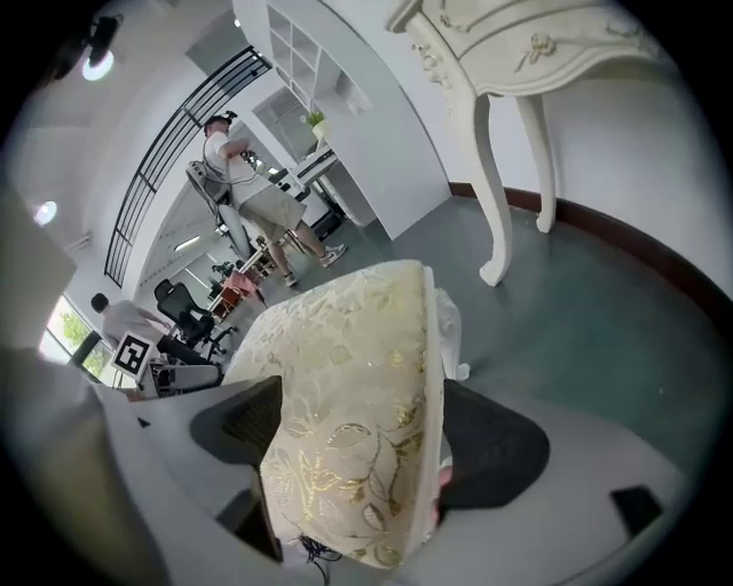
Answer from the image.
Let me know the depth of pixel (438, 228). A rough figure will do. Approximately 37 inches.
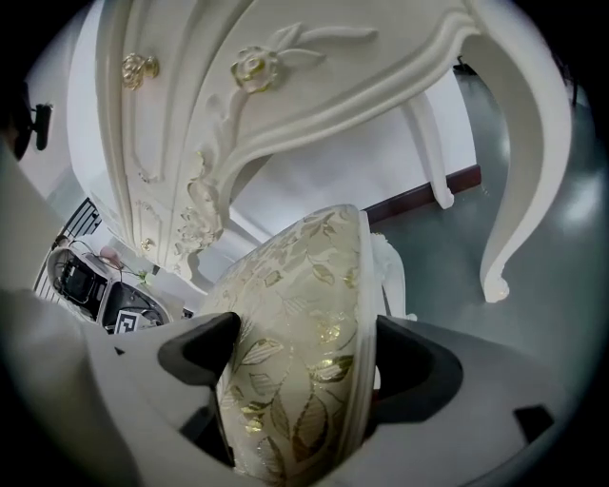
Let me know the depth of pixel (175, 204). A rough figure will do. Approximately 7 inches.
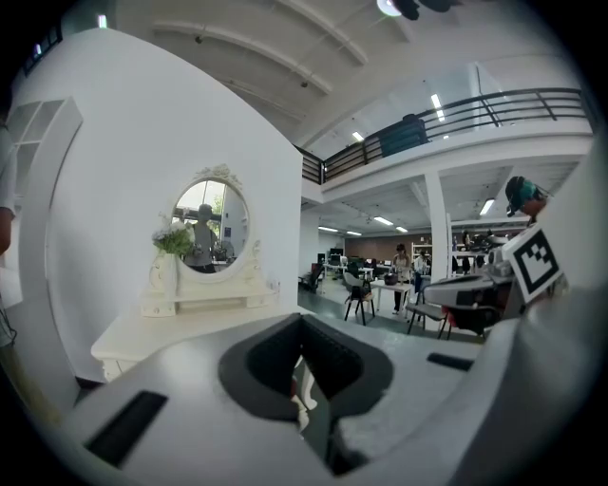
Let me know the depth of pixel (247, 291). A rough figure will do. Approximately 31 inches.
